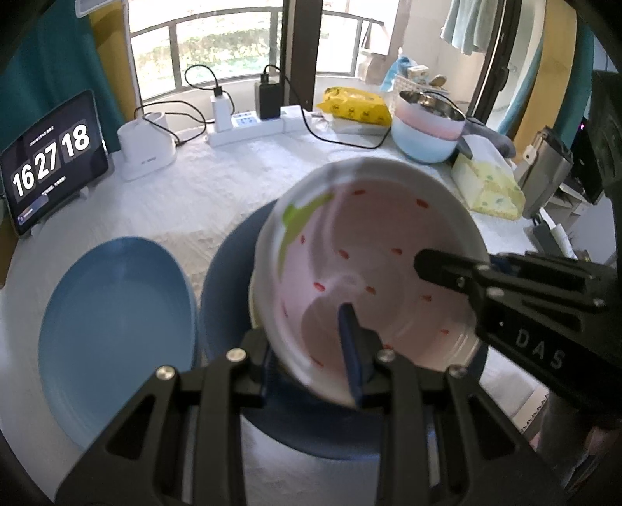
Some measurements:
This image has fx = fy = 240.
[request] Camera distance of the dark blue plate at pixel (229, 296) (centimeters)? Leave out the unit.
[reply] 11.9
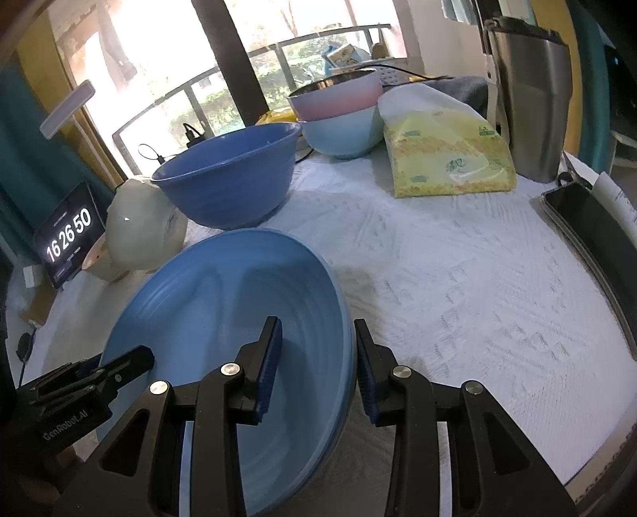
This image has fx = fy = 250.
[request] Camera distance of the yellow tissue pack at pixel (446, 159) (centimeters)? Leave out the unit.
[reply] 17.7
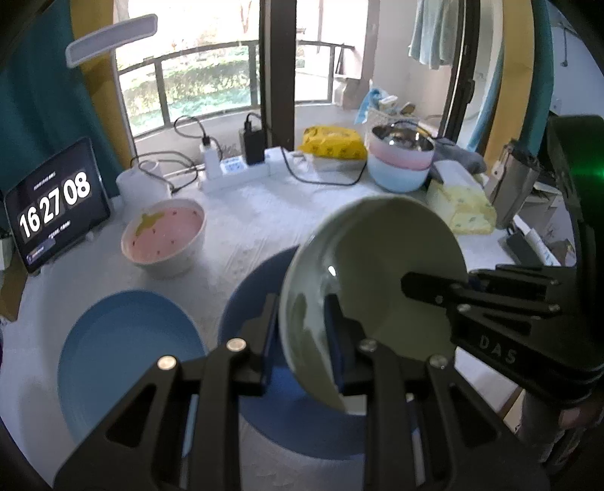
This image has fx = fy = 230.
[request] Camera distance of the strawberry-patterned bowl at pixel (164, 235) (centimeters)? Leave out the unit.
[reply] 29.4
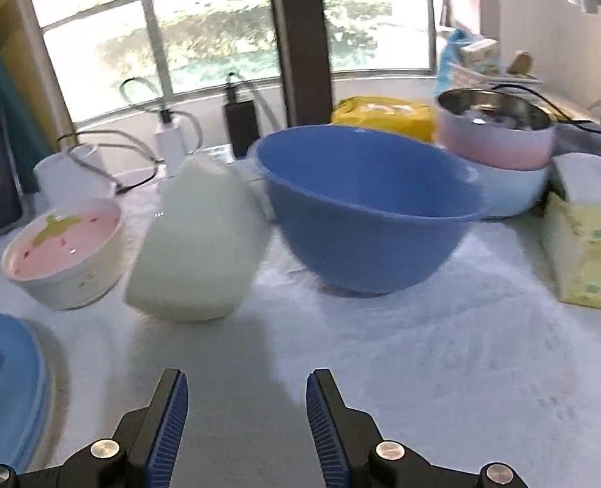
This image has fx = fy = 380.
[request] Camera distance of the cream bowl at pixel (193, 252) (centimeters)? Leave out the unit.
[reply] 20.1
